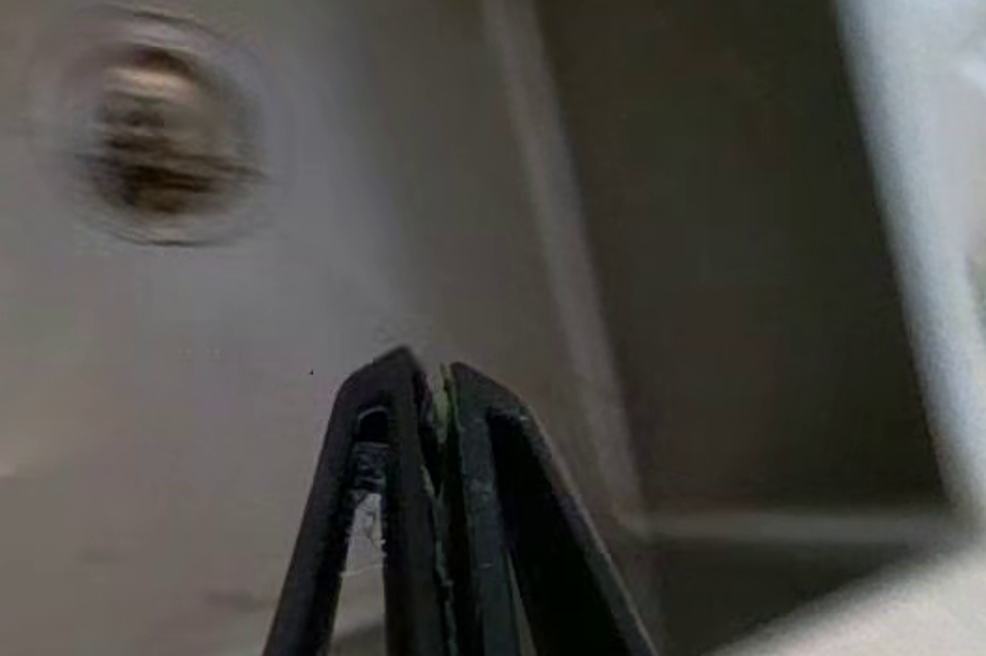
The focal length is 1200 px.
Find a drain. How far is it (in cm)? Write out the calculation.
Pixel: (159, 129)
Opposite edges: (159, 15), (159, 243)
Span in the image = 243 - 15 = 228 px
Actual span ≈ 11.2 cm
Distance = focal length · actual span / span in the image = 1200 · 11.2 / 228 = 58.9 cm
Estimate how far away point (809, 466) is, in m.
0.610
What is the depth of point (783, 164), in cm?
59.1
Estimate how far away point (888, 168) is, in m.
0.547
